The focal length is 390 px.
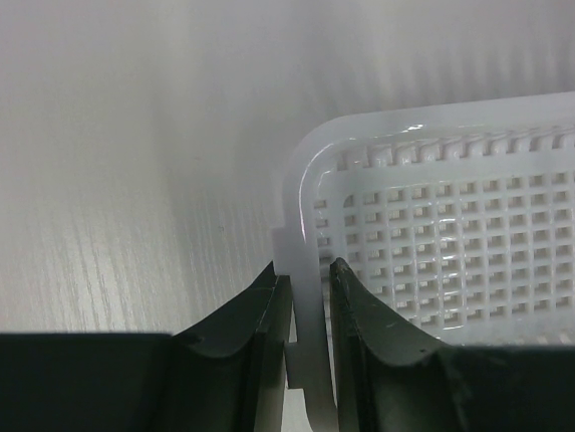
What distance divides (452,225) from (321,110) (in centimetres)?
6.7

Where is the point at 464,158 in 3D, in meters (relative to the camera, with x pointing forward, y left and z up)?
(0.144, -0.067, 0.022)

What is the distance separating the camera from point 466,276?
15.2cm

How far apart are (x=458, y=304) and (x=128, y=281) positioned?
0.427ft

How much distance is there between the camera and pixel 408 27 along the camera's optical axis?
5.81 inches

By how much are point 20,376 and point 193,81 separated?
13.2 centimetres

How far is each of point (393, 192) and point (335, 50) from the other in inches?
2.28

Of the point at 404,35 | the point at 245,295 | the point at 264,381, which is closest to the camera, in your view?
the point at 264,381

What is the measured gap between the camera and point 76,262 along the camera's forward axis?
0.503ft

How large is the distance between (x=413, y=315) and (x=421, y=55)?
102mm

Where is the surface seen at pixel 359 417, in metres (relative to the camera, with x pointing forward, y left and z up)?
(0.059, -0.011, -0.031)

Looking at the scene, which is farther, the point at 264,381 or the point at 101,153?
the point at 101,153

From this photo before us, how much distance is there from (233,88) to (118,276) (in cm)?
8.4

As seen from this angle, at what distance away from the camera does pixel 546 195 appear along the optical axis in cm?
14.9

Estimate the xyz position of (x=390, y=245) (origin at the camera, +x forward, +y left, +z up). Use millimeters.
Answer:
(148, -40, -11)

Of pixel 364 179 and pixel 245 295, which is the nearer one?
pixel 245 295

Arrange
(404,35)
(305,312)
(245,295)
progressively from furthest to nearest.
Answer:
1. (404,35)
2. (305,312)
3. (245,295)

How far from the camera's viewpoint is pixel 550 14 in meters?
0.148

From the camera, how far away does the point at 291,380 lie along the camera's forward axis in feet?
0.417

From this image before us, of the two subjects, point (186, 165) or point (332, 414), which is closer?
point (332, 414)

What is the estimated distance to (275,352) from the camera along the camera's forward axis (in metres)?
0.083

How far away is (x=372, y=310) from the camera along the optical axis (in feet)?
0.300

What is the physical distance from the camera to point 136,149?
0.491 feet
